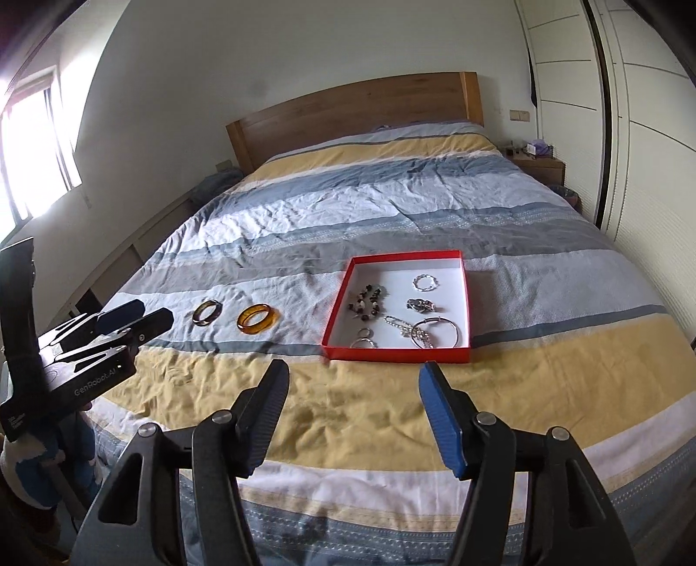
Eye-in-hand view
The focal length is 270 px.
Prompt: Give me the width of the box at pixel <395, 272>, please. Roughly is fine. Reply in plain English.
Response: It measures about 0.22 metres.

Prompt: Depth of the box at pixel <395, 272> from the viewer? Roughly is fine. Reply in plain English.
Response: About 0.50 metres.

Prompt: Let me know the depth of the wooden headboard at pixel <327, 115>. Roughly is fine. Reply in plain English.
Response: It's roughly 1.54 metres from the lens.

